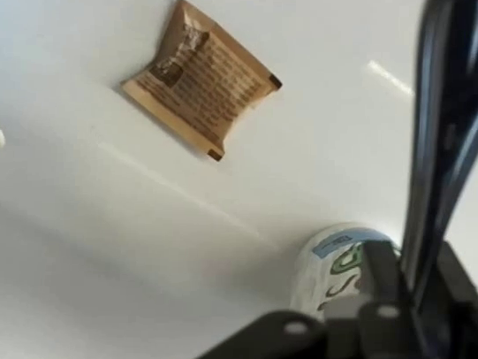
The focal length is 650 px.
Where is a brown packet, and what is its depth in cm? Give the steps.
Pixel: (205, 81)
Endpoints: (163, 122), (233, 38)
Span in the image = √((233 − 163)² + (122 − 38)²) = 109 px
Physical span ≈ 4.9 cm
Distance = focal length × physical span ÷ span in the image = 650 × 4.9 ÷ 109 = 29.2 cm
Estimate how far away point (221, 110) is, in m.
0.292
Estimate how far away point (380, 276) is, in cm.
14.6
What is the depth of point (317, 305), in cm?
25.9
